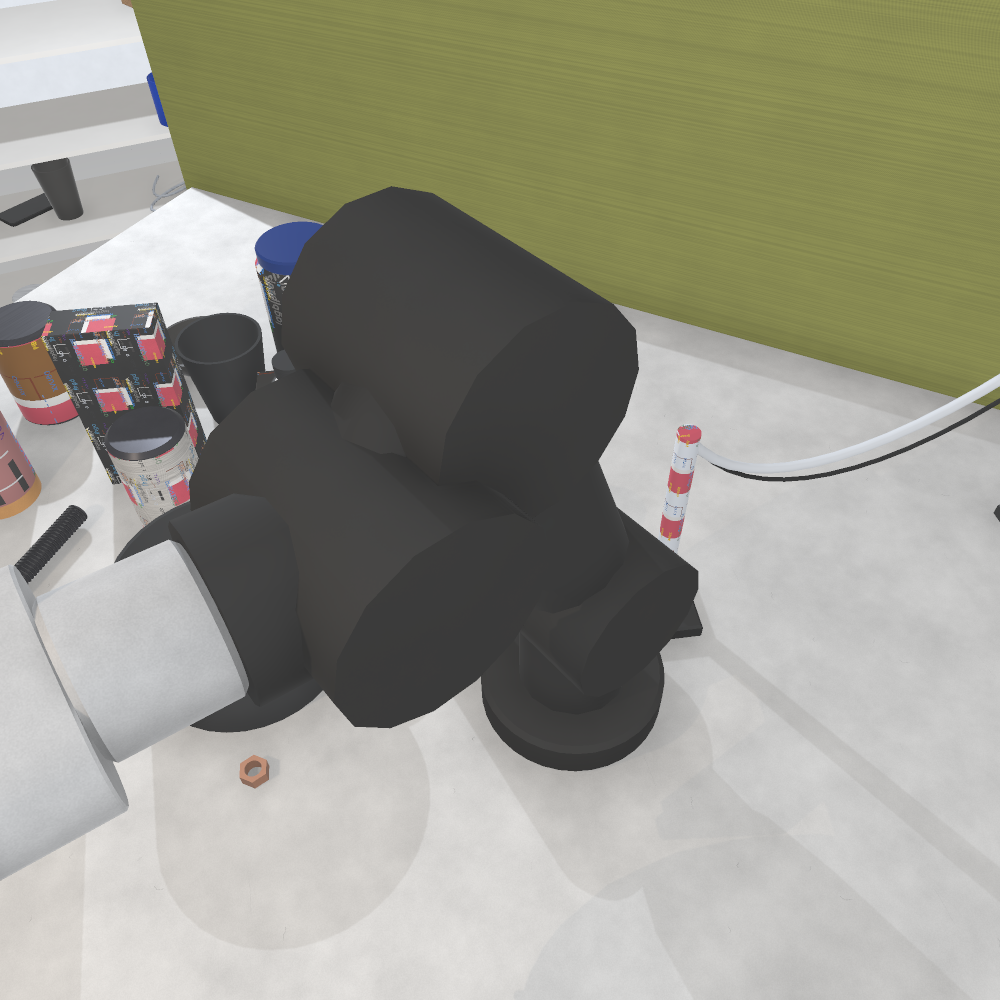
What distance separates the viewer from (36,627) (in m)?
0.309

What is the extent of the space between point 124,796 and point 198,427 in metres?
0.585

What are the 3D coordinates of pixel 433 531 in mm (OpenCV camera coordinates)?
(-24, 11, 312)

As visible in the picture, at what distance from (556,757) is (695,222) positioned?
0.594 meters

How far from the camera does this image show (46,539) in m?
0.783

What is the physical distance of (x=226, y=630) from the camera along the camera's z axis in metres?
0.321

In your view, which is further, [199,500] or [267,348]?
[267,348]

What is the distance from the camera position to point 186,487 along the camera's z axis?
0.757 m

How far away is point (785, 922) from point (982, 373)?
0.602 metres

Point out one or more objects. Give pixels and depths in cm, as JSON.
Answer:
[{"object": "bolt", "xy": [50, 542], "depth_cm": 78.2}, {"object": "box", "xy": [118, 368], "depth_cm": 76.3}]

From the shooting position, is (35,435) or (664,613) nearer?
(664,613)

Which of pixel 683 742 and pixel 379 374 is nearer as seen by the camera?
pixel 379 374

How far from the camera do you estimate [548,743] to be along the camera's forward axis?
24.70 inches

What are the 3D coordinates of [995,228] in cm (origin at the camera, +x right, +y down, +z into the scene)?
(45.2, -24.8, 79.9)

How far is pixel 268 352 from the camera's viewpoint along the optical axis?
100.2 cm

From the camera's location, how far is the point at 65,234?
1.860m

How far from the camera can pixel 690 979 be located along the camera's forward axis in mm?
553

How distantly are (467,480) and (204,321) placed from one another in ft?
2.118
